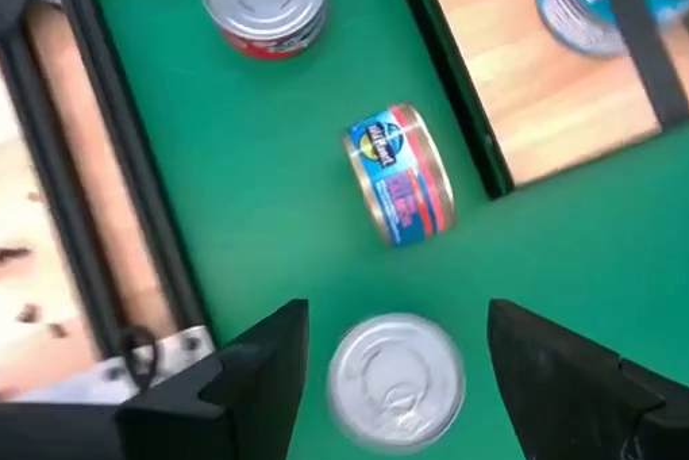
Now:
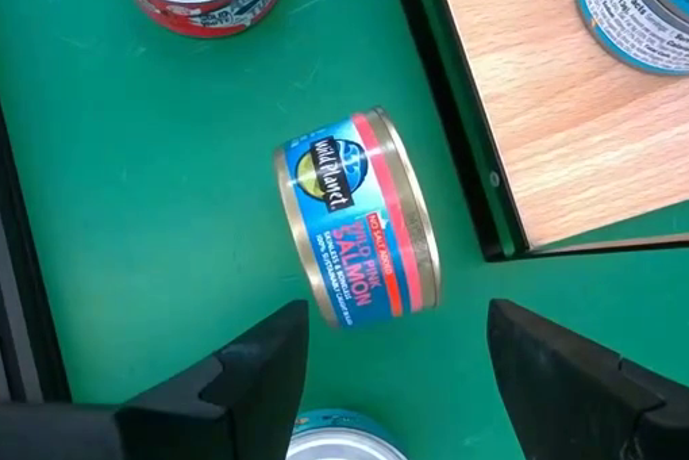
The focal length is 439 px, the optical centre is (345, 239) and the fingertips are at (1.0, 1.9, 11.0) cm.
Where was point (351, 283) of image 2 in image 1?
[399, 212]
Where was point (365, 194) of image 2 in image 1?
[403, 156]
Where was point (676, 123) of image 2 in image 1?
[617, 90]
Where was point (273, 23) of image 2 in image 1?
[324, 42]
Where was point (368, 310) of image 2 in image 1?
[410, 230]
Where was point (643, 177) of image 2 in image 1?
[596, 129]
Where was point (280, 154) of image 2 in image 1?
[345, 135]
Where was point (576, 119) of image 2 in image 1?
[544, 93]
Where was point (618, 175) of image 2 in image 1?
[577, 129]
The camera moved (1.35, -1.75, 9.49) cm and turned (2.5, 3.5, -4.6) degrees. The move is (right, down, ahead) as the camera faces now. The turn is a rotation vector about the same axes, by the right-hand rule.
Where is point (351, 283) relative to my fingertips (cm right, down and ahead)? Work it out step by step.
Match in image 1: (399, 212)
Lens distortion: small
Without the rotation = (399, 212) rotated by (-2.5, -3.5, 4.6) degrees = (373, 235)
Parallax in y = 235 − 283 = -48 px
Pixels from centre = 235 − 239 = -4 px
Depth = (focal length × move down − pixels from centre × move ahead) ÷ parallax = (439 × (-1.75) − (-4) × 9.49) ÷ (-48) = (-768.25 − (-37.96)) ÷ (-48) = -730.29 ÷ (-48) = 15.2 cm
Right of the camera = (x − centre x) × depth ÷ focal length = (351 − 345) × 15.2 ÷ 439 = 0.2 cm
Down from the camera = (y − centre y) × depth ÷ focal length = (283 − 239) × 15.2 ÷ 439 = 1.5 cm
Offset = (right, down, depth) − fingertips = (0.2, 1.5, 15.2) − (1.0, 1.9, 11.0) = (-0.8, -0.4, 4.2) cm
Between the fingers? no
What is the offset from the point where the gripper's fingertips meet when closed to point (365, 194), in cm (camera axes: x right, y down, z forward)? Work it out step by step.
Match in image 1: (403, 156)
Lens distortion: small, but the point shifts too little to triangulate reliably
Depth by eye ≈ 14.4 cm
Right of the camera = (x − centre x) × depth ÷ focal length = (365 − 345) × 14.4 ÷ 439 = 0.7 cm
Down from the camera = (y − centre y) × depth ÷ focal length = (194 − 239) × 14.4 ÷ 439 = -1.5 cm
Offset = (right, down, depth) − fingertips = (0.7, -1.5, 14.4) − (1.0, 1.9, 11.0) = (-0.3, -3.4, 3.4) cm
Between the fingers? no
